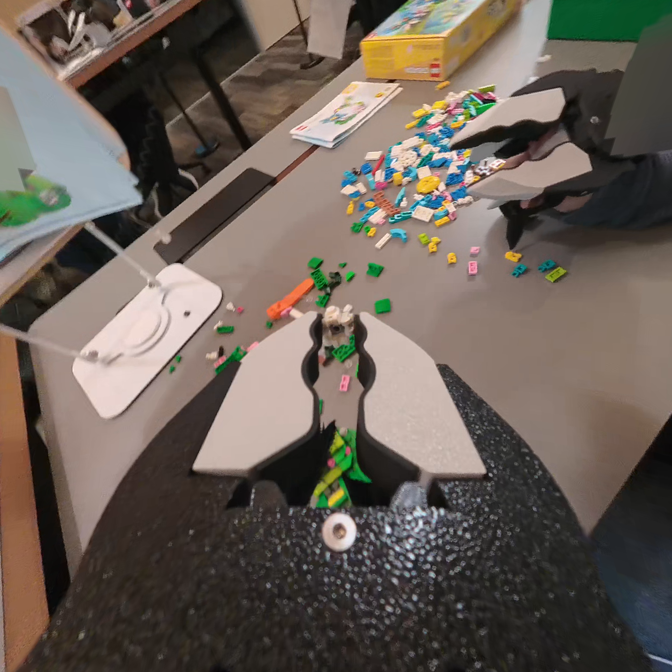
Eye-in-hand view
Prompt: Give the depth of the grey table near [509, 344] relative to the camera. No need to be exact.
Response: About 26 centimeters.

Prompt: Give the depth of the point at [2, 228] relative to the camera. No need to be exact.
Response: About 24 centimeters.

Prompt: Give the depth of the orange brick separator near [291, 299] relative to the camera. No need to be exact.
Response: About 36 centimeters.

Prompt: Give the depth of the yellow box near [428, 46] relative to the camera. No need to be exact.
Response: About 49 centimeters.

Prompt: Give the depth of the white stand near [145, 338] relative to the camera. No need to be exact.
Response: About 40 centimeters.

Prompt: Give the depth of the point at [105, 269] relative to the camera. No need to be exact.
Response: About 55 centimeters.

